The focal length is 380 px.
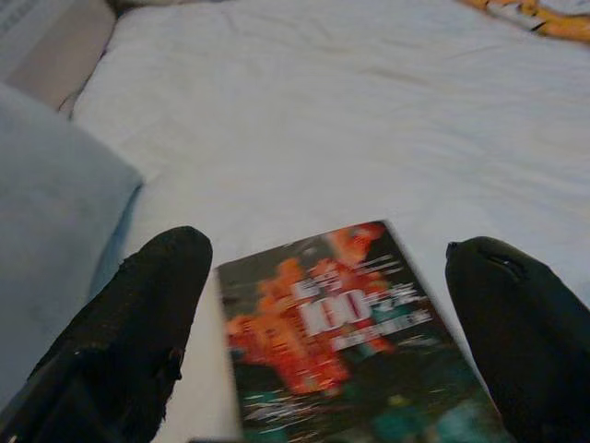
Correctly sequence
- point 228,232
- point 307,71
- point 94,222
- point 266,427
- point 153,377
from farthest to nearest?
point 307,71 → point 228,232 → point 94,222 → point 266,427 → point 153,377

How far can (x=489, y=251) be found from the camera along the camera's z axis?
8.3 cm

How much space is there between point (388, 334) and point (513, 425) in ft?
0.620

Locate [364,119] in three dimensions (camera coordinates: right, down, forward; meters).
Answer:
(0.082, -0.128, 0.465)

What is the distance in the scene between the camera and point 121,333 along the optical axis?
6.0cm

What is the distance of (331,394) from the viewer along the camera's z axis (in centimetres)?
23.2

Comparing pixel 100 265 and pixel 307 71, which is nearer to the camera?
pixel 100 265

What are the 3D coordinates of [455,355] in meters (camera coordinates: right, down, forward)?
(0.101, 0.084, 0.241)

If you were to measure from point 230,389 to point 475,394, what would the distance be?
0.495ft

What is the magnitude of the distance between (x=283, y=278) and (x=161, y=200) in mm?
172

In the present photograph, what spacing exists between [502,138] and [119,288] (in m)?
0.448

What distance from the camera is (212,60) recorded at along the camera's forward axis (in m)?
0.631

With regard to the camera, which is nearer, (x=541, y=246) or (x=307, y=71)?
(x=541, y=246)

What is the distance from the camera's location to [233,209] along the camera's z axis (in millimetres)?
371

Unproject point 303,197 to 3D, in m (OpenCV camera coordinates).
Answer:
(0.006, -0.026, 0.376)

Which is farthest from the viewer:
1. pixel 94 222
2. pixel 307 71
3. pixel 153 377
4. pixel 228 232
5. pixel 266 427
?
pixel 307 71

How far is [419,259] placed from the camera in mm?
313

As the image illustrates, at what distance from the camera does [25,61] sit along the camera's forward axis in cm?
52.3

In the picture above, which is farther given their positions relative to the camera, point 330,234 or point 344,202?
point 344,202

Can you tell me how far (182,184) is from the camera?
40.4cm

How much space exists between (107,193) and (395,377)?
272mm

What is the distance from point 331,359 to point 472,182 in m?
0.234

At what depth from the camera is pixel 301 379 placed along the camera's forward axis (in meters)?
0.241
